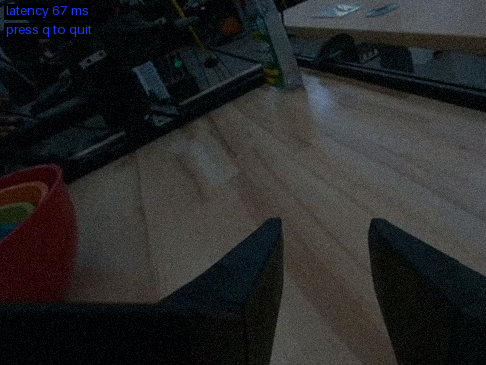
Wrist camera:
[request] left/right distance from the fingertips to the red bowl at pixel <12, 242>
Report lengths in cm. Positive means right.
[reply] -23.9
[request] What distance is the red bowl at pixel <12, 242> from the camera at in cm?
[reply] 28.1
